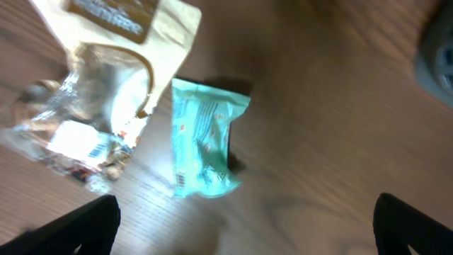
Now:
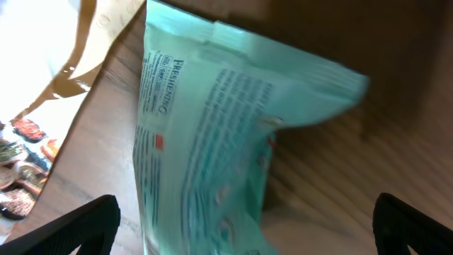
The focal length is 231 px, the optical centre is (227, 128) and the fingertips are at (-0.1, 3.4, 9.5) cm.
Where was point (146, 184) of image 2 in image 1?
[176, 147]
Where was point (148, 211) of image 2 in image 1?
[178, 157]
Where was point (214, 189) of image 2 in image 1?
[204, 143]
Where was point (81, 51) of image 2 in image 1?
[147, 100]
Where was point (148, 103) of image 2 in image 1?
[177, 116]
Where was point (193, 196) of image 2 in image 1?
[195, 146]
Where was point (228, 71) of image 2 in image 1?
[204, 100]
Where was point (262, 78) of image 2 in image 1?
[215, 101]
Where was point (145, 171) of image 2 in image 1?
[176, 141]
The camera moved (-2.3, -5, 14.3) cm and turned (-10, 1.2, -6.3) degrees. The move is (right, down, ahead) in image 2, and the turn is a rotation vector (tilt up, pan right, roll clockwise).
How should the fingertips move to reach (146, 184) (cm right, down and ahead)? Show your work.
Match in image 1: (176, 147)
Lens distortion: small
Without the rotation = (176, 147) rotated by (10, -1.2, 6.3) degrees = (171, 101)
Parallax in y = 101 − 184 = -83 px
Pixels from centre = 101 − 128 = -27 px
Depth = (focal length × move down − pixels from centre × move ahead) ÷ parallax = (231 × (-5) − (-27) × 14.3) ÷ (-83) = (-1155 − (-386.1)) ÷ (-83) = -768.9 ÷ (-83) = 9.3 cm
Right of the camera = (x − centre x) × depth ÷ focal length = (146 − 227) × 9.3 ÷ 231 = -3.3 cm
Down from the camera = (y − centre y) × depth ÷ focal length = (184 − 128) × 9.3 ÷ 231 = 2.3 cm
From the fingertips = (right, down, depth) − fingertips = (-3.3, 2.3, 9.3) − (-0.1, 3.4, 9.5) = (-3.2, -1.1, -0.2) cm
Between the fingers? maybe
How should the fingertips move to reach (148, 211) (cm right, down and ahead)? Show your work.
Match in image 1: (178, 157)
Lens distortion: small
Without the rotation = (178, 157) rotated by (10, -1.2, 6.3) degrees = (172, 111)
Parallax in y = 111 − 211 = -100 px
Pixels from centre = 111 − 128 = -17 px
Depth = (focal length × move down − pixels from centre × move ahead) ÷ parallax = (231 × (-5) − (-17) × 14.3) ÷ (-100) = (-1155 − (-243.1)) ÷ (-100) = -911.9 ÷ (-100) = 9.1 cm
Right of the camera = (x − centre x) × depth ÷ focal length = (148 − 227) × 9.1 ÷ 231 = -3.1 cm
Down from the camera = (y − centre y) × depth ÷ focal length = (211 − 128) × 9.1 ÷ 231 = 3.3 cm
From the fingertips = (right, down, depth) − fingertips = (-3.1, 3.3, 9.1) − (-0.1, 3.4, 9.5) = (-3.0, -0.1, -0.4) cm
Between the fingers? maybe
